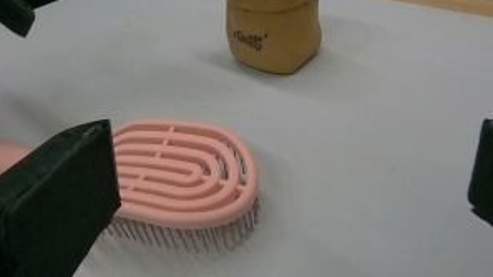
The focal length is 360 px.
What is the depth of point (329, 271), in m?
0.171
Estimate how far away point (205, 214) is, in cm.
17.2
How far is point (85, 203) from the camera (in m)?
0.077
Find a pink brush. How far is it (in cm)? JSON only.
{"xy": [186, 166], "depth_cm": 19.6}
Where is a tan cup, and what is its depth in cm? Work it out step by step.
Location: (274, 30)
Opposite edges: (228, 16), (317, 16)
Size in pixels = 317 - 228 = 89 px
Real size ≈ 7.5 cm
Depth = focal length × real size / size in pixels = 360 × 7.5 / 89 = 30.3 cm
